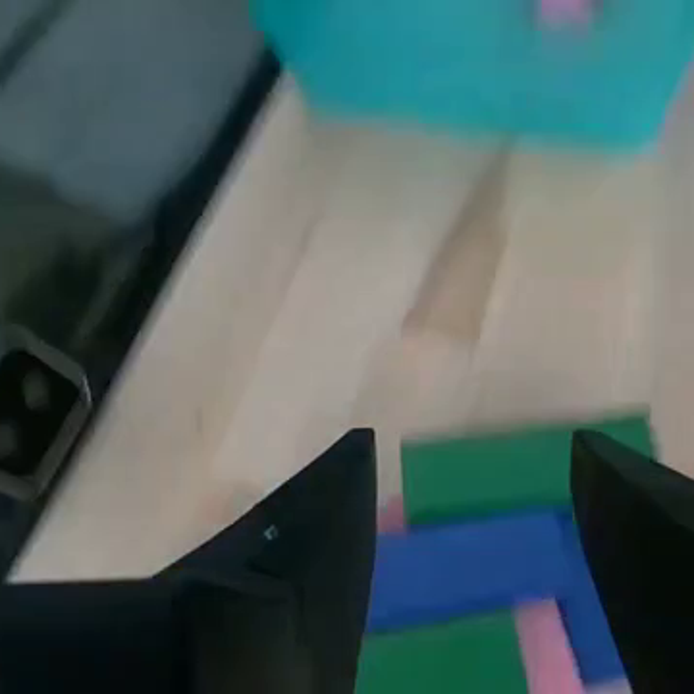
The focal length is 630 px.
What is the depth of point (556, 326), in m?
0.235
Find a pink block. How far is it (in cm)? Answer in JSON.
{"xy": [548, 656], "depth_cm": 16.6}
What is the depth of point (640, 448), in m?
0.179
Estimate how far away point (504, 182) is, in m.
0.273
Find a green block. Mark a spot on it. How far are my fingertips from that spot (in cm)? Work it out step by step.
Where the fingertips would meet: at (494, 454), depth ≈ 10.9 cm
Green block: at (488, 473), depth ≈ 18.0 cm
Ahead = object depth − fingertip depth = 18.0 − 10.9 = 7.1 cm
Right of the fingertips ≈ 0.5 cm
Down from the fingertips ≈ 1.8 cm
Distance = √(ahead² + right² + down²) = √(7.1² + 0.5² + 1.8²) = 7.3 cm
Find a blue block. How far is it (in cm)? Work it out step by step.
Position in the image: (459, 569)
Opposite edges: (456, 524), (471, 612)
Size in pixels = √((471 − 456)² + (612 − 524)²) = 89 px
Physical size ≈ 2.3 cm
Distance = focal length × physical size / size in pixels = 630 × 2.3 / 89 = 16.3 cm
